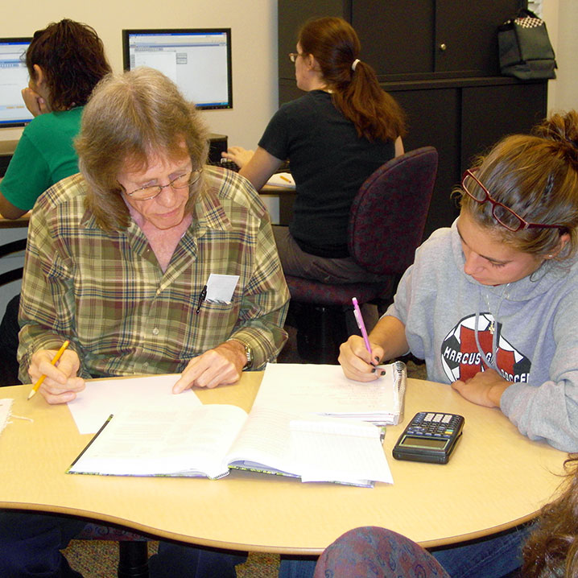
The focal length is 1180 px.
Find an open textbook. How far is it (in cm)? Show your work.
Position in the image: (258, 431)
Edges: (77, 458), (398, 414)
Apparent size = √((398 − 77)² + (458 − 414)²) = 324 px
Real size ≈ 44.1 cm
Depth = focal length × real size ÷ apparent size = 1180 × 44.1 ÷ 324 = 160.6 cm
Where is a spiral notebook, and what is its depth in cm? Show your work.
Position in the image: (334, 392)
Edges: (260, 387), (403, 397)
Apparent size = √((403 − 260)² + (397 − 387)²) = 143 px
Real size ≈ 21.1 cm
Depth = focal length × real size ÷ apparent size = 1180 × 21.1 ÷ 143 = 174.1 cm
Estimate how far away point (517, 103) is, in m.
3.98
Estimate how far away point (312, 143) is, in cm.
278.1
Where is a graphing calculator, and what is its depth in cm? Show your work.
Position in the image: (429, 437)
Edges: (394, 455), (464, 420)
Apparent size = √((464 − 394)² + (455 − 420)²) = 78 px
Real size ≈ 10.7 cm
Depth = focal length × real size ÷ apparent size = 1180 × 10.7 ÷ 78 = 161.9 cm
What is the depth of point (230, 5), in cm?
372.2
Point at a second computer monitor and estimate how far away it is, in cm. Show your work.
Position in the image: (186, 60)
Edges: (122, 33), (230, 80)
Apparent size = √((230 − 122)² + (80 − 33)²) = 118 px
Real size ≈ 32.8 cm
Depth = focal length × real size ÷ apparent size = 1180 × 32.8 ÷ 118 = 328.0 cm
